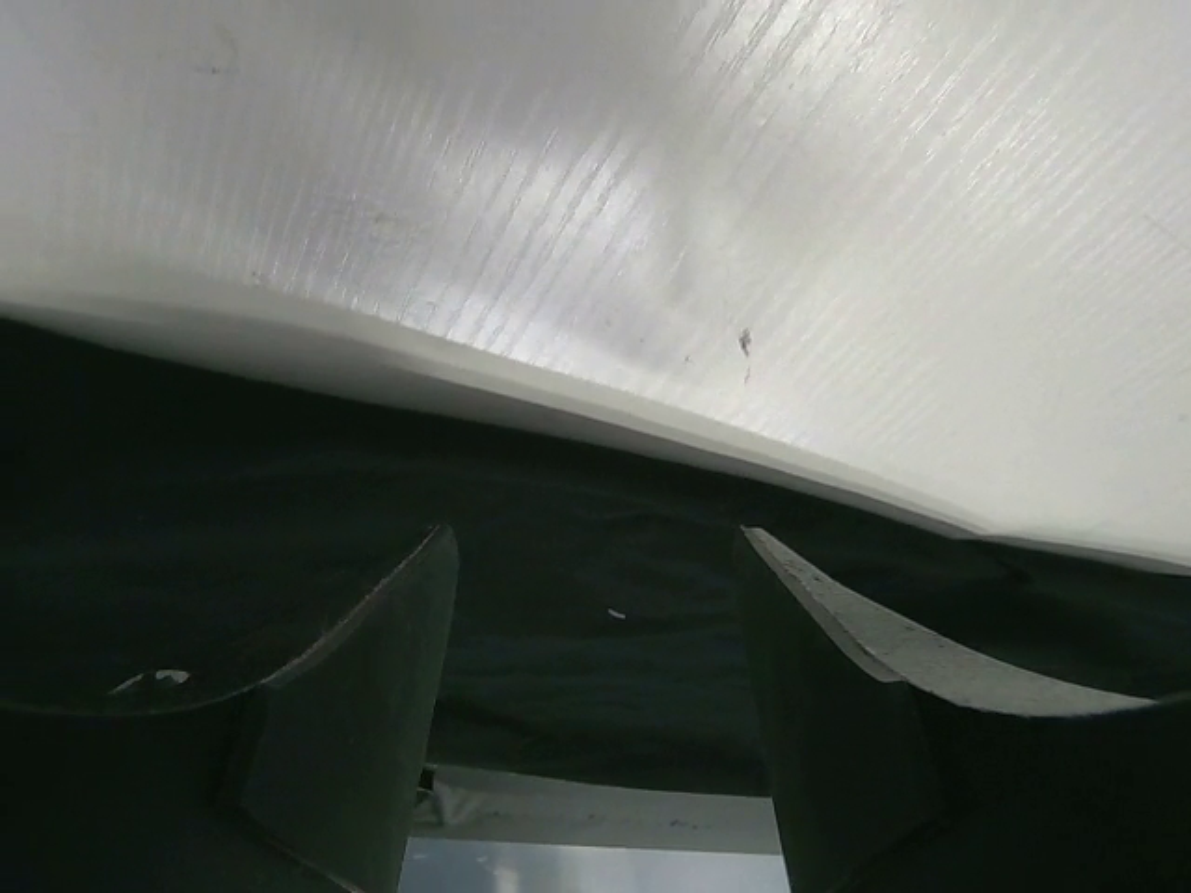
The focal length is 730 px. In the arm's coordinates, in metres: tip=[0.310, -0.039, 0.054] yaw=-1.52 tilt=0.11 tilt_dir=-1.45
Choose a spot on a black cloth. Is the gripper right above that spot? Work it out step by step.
Black cloth: pixel (598, 668)
Spot straight below the gripper: (573, 395)
Error right in the picture ~ 0.005 m
Error up in the picture ~ -0.143 m
Picture right, in the arm's axes = (cos(yaw), sin(yaw)) = (cos(-1.52), sin(-1.52)) = (0.051, -0.999)
Picture up, in the arm's axes = (-sin(yaw), cos(yaw)) = (0.999, 0.051)
Move = error right * picture right + error up * picture up = 0.005 * (0.051, -0.999) + (-0.143) * (0.999, 0.051) = (-0.143, -0.012) m
Target = tip + move = (0.310, -0.039) + (-0.143, -0.012) = (0.167, -0.051) m
Distance to move = sqrt((-0.143)**2 + (-0.012)**2) = 0.144 m
Lined up (within 0.02 m)? 0.144 >= 0.02, so no
